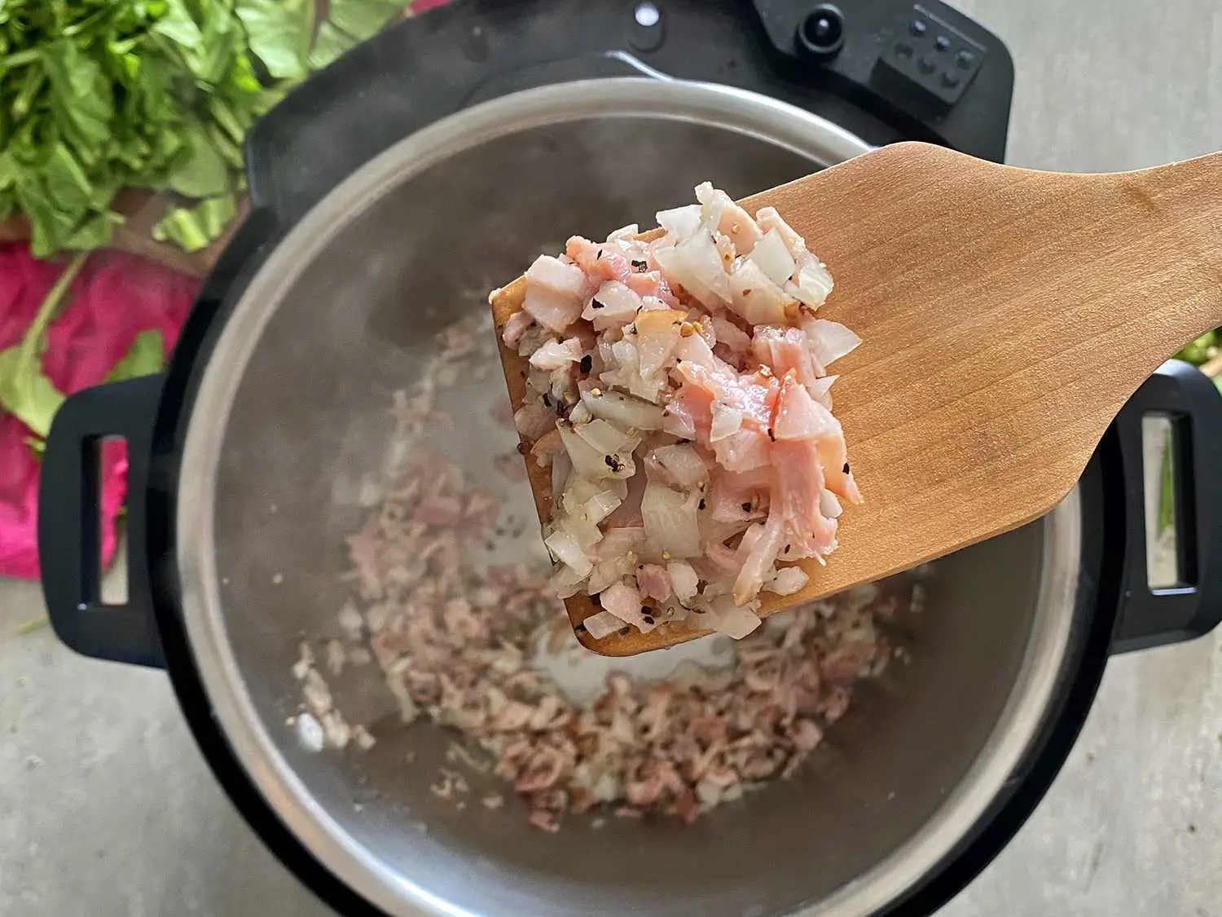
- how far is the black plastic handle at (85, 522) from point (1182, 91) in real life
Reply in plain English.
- 41.1 cm
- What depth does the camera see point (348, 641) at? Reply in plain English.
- Somewhere near 46.9 cm.
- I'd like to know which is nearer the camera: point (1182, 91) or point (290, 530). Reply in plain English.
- Going with point (290, 530).
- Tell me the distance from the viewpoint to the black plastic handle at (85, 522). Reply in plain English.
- Approximately 41.2 cm.
